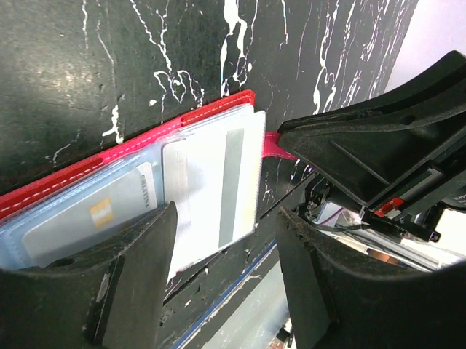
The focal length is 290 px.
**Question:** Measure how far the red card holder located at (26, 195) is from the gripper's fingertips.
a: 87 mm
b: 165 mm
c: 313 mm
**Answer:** a

